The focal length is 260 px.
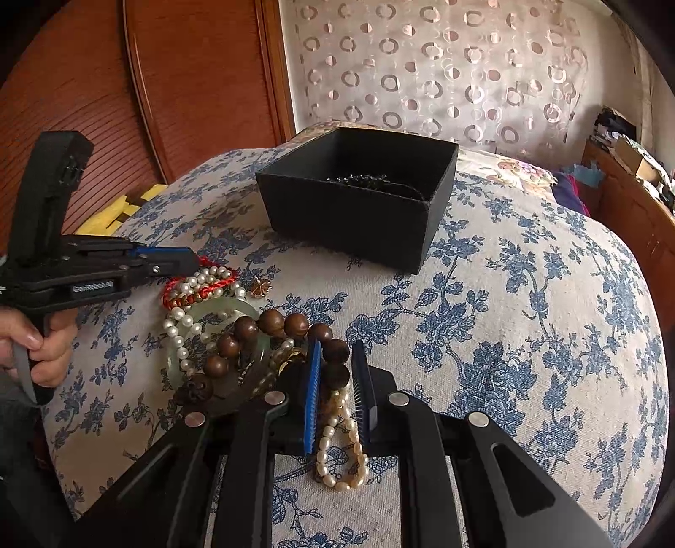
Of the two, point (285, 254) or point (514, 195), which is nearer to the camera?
point (285, 254)

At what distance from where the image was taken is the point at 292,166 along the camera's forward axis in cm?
20.3

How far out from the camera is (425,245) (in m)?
0.150

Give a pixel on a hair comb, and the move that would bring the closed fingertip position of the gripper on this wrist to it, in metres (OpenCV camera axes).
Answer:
(363, 179), offset (0.024, -0.134, 0.100)

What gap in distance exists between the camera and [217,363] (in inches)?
4.64

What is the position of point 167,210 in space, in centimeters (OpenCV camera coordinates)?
(-22.5, -9.8, 28.3)

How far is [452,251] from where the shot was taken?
0.597 feet

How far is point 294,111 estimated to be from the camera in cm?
196.9

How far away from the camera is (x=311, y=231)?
0.616ft

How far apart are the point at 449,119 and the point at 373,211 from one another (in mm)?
2008

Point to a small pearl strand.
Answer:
(342, 447)

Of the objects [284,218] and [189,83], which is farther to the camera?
[189,83]

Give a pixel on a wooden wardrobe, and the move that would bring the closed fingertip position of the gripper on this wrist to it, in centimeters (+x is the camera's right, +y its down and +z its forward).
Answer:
[190,84], offset (-55.8, -79.9, 52.3)

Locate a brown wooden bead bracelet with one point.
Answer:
(336,373)

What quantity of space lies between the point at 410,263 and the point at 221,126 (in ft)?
3.686

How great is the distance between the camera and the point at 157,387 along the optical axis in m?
0.128

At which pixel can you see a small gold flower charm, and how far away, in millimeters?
(260, 288), 168 millimeters

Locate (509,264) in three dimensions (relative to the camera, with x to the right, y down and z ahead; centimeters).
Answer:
(13.3, -1.5, 16.7)

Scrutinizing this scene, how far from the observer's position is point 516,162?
960 millimetres

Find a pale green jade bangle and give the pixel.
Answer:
(203, 314)

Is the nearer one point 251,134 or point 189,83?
point 189,83

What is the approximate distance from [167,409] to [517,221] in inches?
12.52

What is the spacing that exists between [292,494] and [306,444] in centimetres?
5.6
